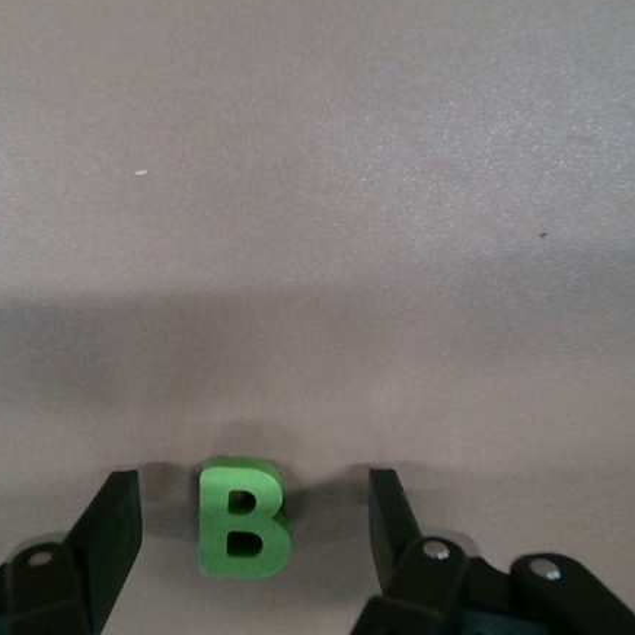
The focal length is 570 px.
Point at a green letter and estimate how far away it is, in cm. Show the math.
Pixel: (243, 522)
Endpoints: (245, 458), (245, 577)
Size in pixels = 577 - 458 = 119 px
True size ≈ 3.2 cm
Distance from the camera = focal length · true size / size in pixels = 570 · 3.2 / 119 = 15.3 cm
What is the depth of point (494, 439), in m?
0.155
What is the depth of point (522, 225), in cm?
15.1
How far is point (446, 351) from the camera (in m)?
0.153
